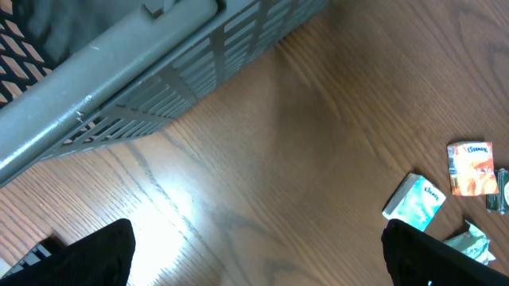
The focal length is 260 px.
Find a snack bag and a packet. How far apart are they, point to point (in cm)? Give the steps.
Snack bag: at (471, 154), depth: about 35.3 cm
Packet: at (471, 242), depth: about 35.6 cm
Offset across the image: about 12.3 cm
Depth offset = 35.6 - 35.3 = 0.3 cm
Distance = sqrt(offset across the image^2 + depth offset^2) = sqrt(12.3^2 + 0.3^2) = 12.3 cm
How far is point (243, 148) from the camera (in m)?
0.357
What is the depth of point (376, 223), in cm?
37.1
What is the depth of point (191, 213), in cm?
35.0
